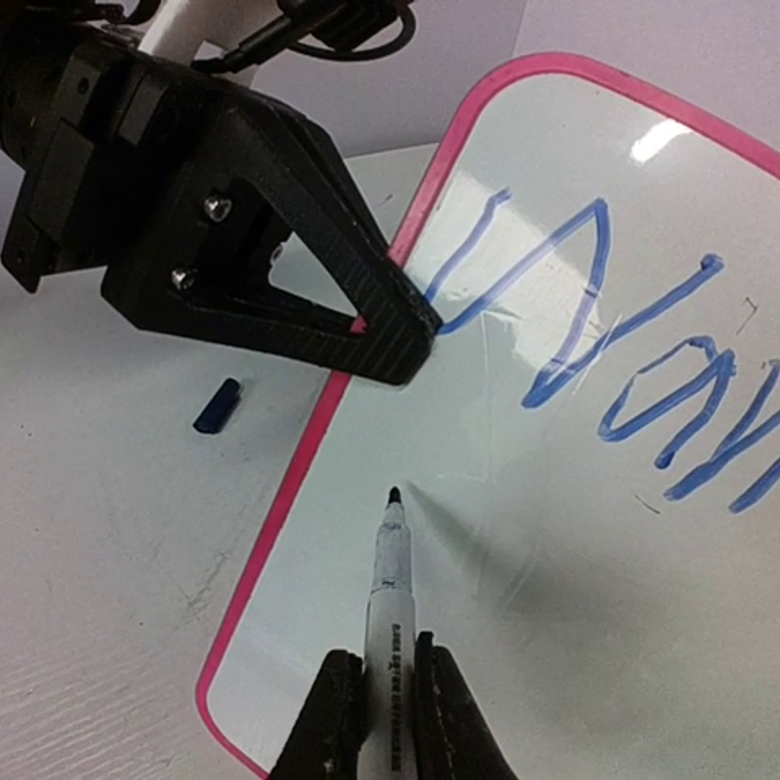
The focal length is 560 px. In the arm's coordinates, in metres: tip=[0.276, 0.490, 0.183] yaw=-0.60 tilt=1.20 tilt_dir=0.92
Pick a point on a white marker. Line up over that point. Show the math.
White marker: at (387, 754)
Spot straight below the gripper: (396, 671)
Error right in the picture ≈ -0.004 m
Error up in the picture ≈ -0.017 m
Picture right, in the arm's axes = (cos(yaw), sin(yaw)) = (cos(-0.60), sin(-0.60)) = (0.825, -0.565)
Picture up, in the arm's axes = (-sin(yaw), cos(yaw)) = (0.565, 0.825)
Move = error right * picture right + error up * picture up = -0.004 * (0.825, -0.565) + (-0.017) * (0.565, 0.825) = (-0.013, -0.012) m
Goal = tip + move = (0.276, 0.490) + (-0.013, -0.012) = (0.263, 0.478) m
Distance to move = sqrt((-0.013)^2 + (-0.012)^2) = 0.018 m
Lined up before moving (within 0.02 m)? 0.018 < 0.02, so yes
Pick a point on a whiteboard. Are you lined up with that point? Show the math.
Whiteboard: at (647, 446)
Spot straight below the gripper: (396, 671)
Error right in the picture ≈ 0.058 m
Error up in the picture ≈ 0.047 m
Picture right, in the arm's axes = (cos(yaw), sin(yaw)) = (cos(-0.60), sin(-0.60)) = (0.825, -0.565)
Picture up, in the arm's axes = (-sin(yaw), cos(yaw)) = (0.565, 0.825)
Move = error right * picture right + error up * picture up = 0.058 * (0.825, -0.565) + 0.047 * (0.565, 0.825) = (0.074, 0.006) m
Goal = tip + move = (0.276, 0.490) + (0.074, 0.006) = (0.350, 0.496) m
Distance to move = sqrt(0.074^2 + 0.006^2) = 0.074 m
Lined up (within 0.02 m)? 0.074 >= 0.02, so no
